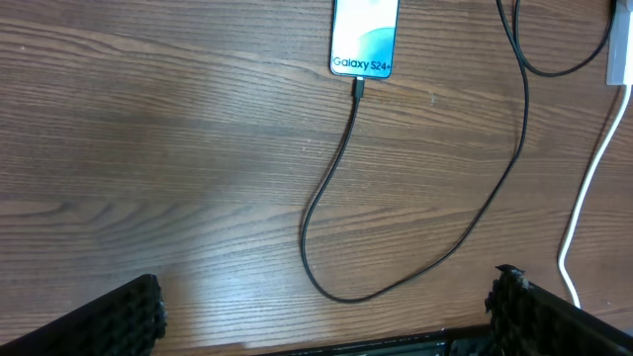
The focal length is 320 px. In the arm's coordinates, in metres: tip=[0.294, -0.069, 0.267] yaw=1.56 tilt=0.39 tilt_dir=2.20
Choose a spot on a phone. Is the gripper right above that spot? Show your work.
Phone: pixel (366, 18)
Spot straight below the gripper: (236, 154)
Error right in the image ≈ 0.144 m
Error up in the image ≈ 0.149 m
Image right, in the arm's axes = (cos(yaw), sin(yaw)) = (cos(1.56), sin(1.56)) = (0.011, 1.000)
Image up, in the arm's axes = (-sin(yaw), cos(yaw)) = (-1.000, 0.011)
Move = error right × image right + error up × image up = 0.144 × (0.011, 1.000) + 0.149 × (-1.000, 0.011) = (-0.147, 0.146) m
Goal = tip + move = (0.294, -0.069) + (-0.147, 0.146) = (0.147, 0.077) m
Distance to move = √((-0.147)² + 0.146²) = 0.207 m
Lined up (within 0.02 m)? 0.207 ≥ 0.02, so no
